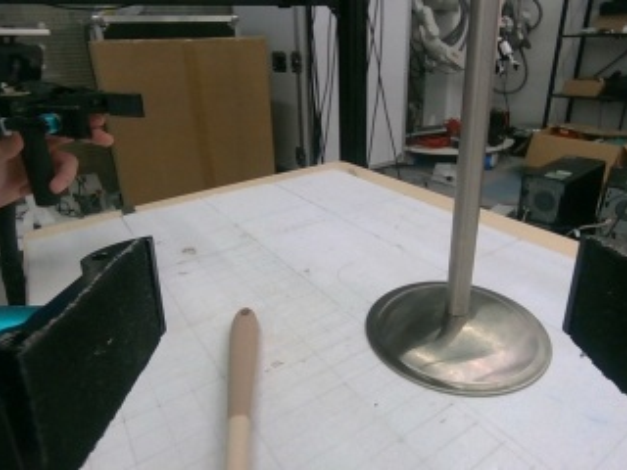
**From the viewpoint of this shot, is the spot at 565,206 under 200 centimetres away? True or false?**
True

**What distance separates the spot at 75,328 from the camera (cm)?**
The spot at 75,328 sits about 6.4 centimetres away.

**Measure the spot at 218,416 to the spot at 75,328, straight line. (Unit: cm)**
My estimate is 25.1 centimetres.

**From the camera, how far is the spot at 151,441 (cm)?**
27.2 centimetres or so.

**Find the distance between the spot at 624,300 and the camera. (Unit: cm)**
I'd estimate 7.2 centimetres.

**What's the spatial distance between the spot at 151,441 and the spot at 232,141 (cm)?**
Somewhere around 190.2 centimetres.

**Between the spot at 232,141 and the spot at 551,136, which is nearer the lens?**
That's the spot at 232,141.

